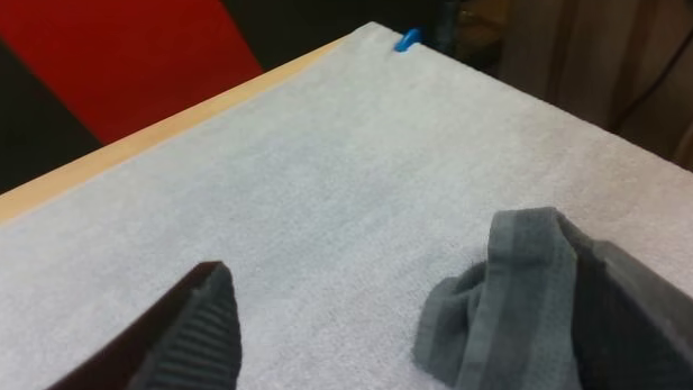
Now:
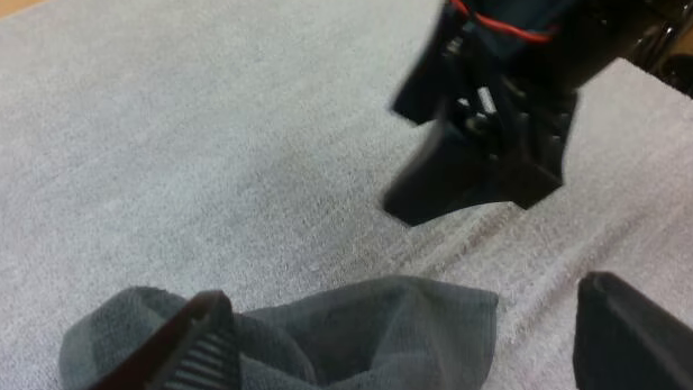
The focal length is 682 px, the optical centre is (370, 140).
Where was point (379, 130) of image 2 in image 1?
[446, 260]
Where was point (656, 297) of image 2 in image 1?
out of view
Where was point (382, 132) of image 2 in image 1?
[449, 261]
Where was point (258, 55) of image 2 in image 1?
[326, 193]
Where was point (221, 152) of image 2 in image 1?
[296, 292]
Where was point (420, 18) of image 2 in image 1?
[478, 144]
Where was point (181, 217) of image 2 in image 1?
[260, 362]
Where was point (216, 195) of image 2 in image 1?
[292, 337]
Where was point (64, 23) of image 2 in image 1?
[150, 177]
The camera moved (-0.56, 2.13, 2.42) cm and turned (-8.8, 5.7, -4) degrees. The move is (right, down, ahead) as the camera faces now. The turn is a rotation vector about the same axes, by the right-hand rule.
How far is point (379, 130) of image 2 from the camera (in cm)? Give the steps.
In image 1: (446, 260)
Lens distortion: small
Without the rotation = (446, 260) rotated by (8.8, -5.7, 4) degrees = (372, 156)
Disparity in y = 156 - 130 = 26 px
Pixels from centre = 156 - 140 = 16 px
Depth = (focal length · move down - pixels from centre · move ahead) / disparity = (682 · 2.13 - 16 · 2.42) / 26 = (1452.66 - 38.72) / 26 = 1413.94 / 26 = 54.4 cm
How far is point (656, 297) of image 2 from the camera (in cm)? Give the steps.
In image 1: out of view, so can't triangulate
Estimated depth ≈ 48.4 cm
